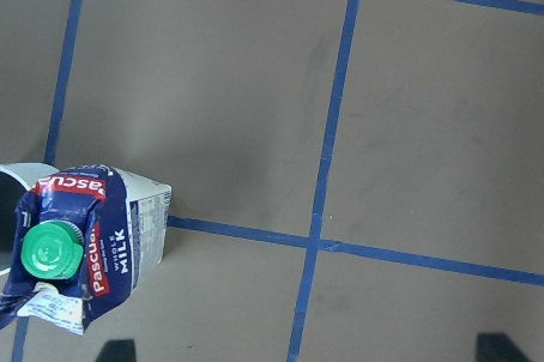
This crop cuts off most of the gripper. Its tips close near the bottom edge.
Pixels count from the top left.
### Would you need to slide right to line up with the milk at x=79, y=251? True or false?
False.

### fingertips to the milk at x=79, y=251, forward component along the tool axis only in m?
Around 0.135 m.

